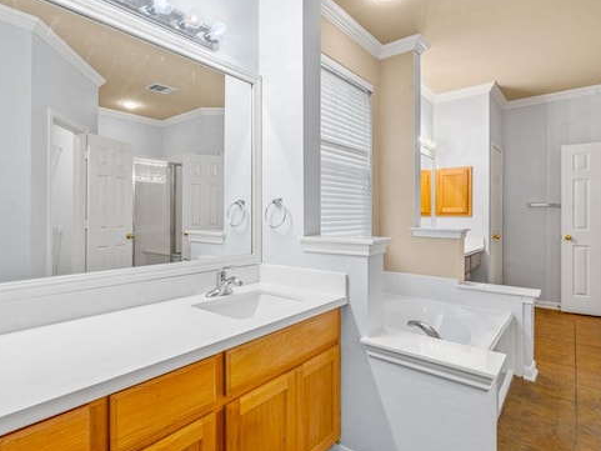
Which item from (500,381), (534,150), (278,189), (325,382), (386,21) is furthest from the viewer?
(534,150)

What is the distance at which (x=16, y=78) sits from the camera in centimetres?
108

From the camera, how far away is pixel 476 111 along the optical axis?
4461mm

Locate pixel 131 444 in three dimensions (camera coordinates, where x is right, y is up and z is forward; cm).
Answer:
(-42, -55, 89)

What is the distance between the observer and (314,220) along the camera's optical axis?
1957 millimetres

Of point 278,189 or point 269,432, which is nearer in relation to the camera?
point 269,432

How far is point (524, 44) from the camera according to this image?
11.1 feet

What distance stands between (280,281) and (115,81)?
123 centimetres

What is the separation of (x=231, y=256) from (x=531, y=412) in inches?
80.6

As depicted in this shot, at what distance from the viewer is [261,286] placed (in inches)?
75.1

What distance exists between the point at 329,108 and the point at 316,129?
95cm

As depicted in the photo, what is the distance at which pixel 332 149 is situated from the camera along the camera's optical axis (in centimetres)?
288

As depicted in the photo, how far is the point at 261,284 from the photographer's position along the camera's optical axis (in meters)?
1.97

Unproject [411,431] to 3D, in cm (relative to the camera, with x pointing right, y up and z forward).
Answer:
(45, -85, 157)

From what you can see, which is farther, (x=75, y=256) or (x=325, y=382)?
(x=325, y=382)

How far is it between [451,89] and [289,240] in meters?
3.64

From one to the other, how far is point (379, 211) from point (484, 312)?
118 cm

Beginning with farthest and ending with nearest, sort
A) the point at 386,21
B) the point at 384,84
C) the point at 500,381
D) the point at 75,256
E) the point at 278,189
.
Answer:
the point at 384,84 > the point at 386,21 > the point at 500,381 > the point at 278,189 > the point at 75,256

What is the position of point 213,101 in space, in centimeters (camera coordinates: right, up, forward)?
(-45, 64, 180)

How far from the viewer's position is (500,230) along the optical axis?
5050 mm

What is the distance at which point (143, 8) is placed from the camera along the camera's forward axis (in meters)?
1.42

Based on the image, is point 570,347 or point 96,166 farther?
point 570,347

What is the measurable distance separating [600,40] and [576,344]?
2730mm
